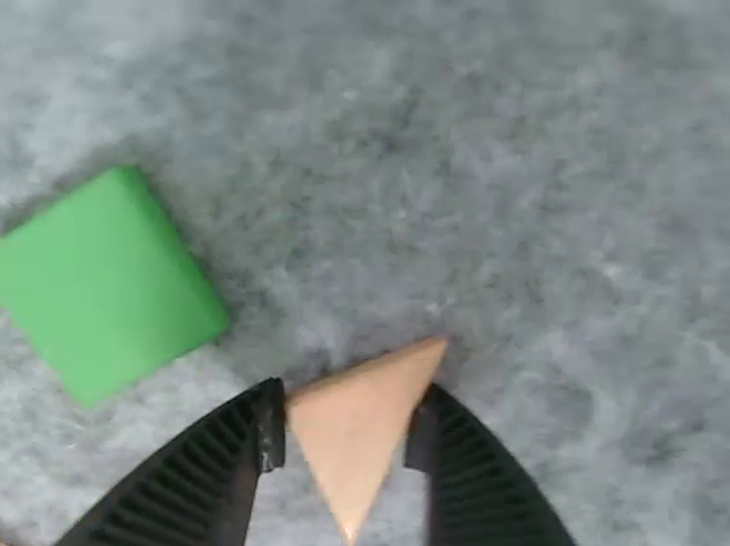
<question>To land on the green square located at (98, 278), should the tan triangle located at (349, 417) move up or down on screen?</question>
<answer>up</answer>
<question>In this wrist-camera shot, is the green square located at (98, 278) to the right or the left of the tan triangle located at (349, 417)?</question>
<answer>left</answer>
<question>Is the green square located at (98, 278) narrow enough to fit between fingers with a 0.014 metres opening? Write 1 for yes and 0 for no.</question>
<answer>0</answer>
